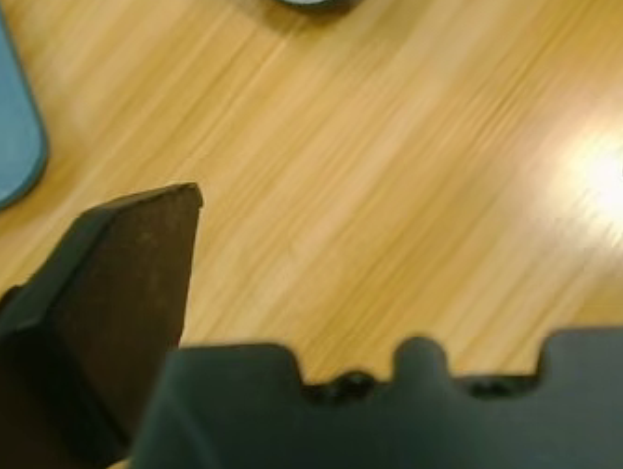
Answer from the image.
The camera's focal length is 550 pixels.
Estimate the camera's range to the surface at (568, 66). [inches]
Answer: Maybe 11.4 in.
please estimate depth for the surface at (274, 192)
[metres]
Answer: The camera is 0.320 m from the surface at (274, 192).
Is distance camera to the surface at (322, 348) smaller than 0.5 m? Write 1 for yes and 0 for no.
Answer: 1
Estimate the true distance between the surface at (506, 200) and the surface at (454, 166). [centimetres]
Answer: Roughly 3.4 cm in a straight line.
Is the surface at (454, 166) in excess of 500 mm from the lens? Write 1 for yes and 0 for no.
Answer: 0
